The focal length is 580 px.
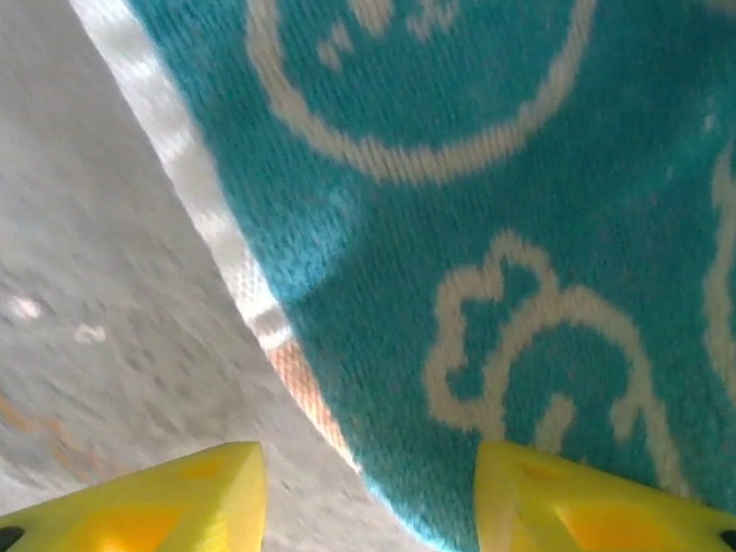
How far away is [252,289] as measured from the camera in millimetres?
88

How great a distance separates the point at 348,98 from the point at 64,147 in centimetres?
4.0

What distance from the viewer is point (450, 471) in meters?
0.099

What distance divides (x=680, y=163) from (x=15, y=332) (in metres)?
0.105

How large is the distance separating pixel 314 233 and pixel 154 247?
2.5cm

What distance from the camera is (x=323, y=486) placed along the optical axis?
0.111 m

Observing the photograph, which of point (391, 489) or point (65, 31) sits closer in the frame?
point (65, 31)

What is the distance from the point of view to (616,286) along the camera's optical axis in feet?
0.301

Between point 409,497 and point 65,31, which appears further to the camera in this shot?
point 409,497

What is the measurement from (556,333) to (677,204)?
0.089 ft

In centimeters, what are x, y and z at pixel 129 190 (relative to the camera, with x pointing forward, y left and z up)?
(8.3, 3.5, 1.2)

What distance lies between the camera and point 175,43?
0.074m

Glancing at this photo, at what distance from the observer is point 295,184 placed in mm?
82

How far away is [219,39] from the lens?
7.4 cm

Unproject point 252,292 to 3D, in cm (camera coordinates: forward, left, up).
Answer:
(8.9, 1.8, -0.2)

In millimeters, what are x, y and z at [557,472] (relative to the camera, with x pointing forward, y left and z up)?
(79, -26, -27)

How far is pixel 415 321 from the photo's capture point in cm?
9.1

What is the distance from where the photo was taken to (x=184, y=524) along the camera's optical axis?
0.066m

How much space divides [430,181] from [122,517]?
6.0 cm
